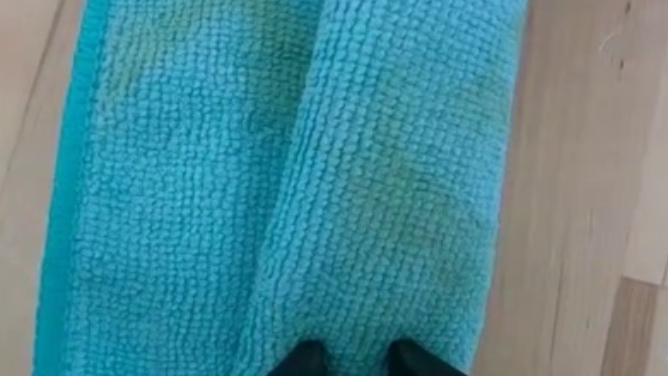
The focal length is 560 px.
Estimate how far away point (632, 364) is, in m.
0.116
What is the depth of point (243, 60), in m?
0.102
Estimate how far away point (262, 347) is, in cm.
9.6
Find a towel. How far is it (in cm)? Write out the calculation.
Location: (289, 110)
Endpoints: (52, 206), (491, 264)
Size in pixels = √((491 - 52)² + (264 - 206)²) = 443 px
Real size ≈ 8.0 cm
Distance = focal length × real size / size in pixels = 560 × 8.0 / 443 = 10.1 cm
